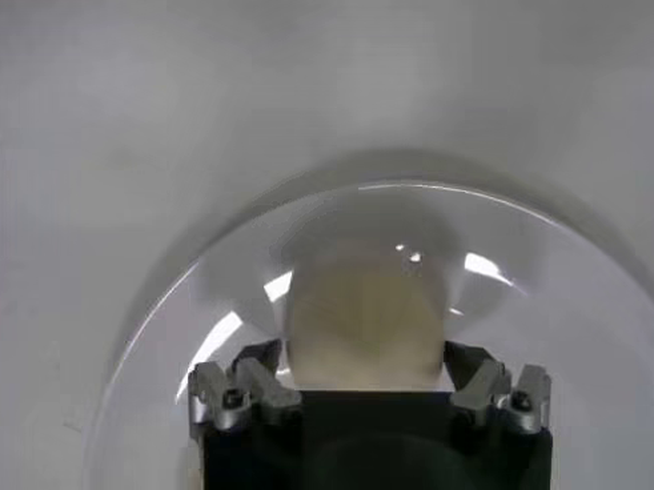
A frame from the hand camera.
camera to pixel 92,458 distance pls
1. 841 mm
2. 541 mm
3. 347 mm
4. 223 mm

4

What's the length of the vector from pixel 593,453 to pixel 92,458?
1. 265 mm
2. 187 mm

1

Find the distance between pixel 284,300 and the camera.
1. 233 mm
2. 61 mm
3. 119 mm

1

Guess how far pixel 496,28 is from the lens.
1. 119 mm
2. 242 mm

2

Quick one: depth of pixel 593,453?
1. 440 mm
2. 231 mm

2

